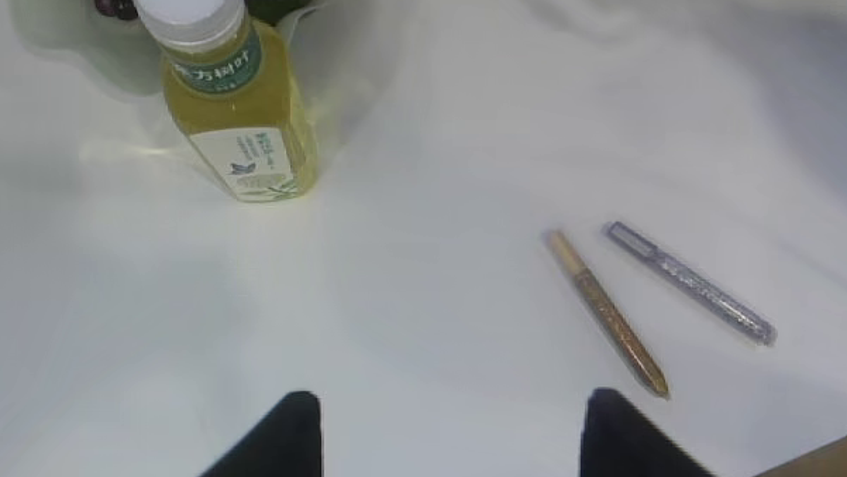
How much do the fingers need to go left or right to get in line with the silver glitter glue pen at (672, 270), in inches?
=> 5.9 inches right
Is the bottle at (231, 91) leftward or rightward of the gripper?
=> Left
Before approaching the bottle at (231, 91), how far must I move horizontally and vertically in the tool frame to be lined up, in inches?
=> 3.9 inches left, 1.1 inches up
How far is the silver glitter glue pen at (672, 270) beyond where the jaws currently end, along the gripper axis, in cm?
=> 33.0 centimetres
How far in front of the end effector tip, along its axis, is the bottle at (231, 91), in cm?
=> 22.1 centimetres
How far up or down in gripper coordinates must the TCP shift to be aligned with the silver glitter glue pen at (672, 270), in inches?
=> 4.1 inches down
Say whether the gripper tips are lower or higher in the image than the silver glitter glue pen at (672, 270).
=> Lower
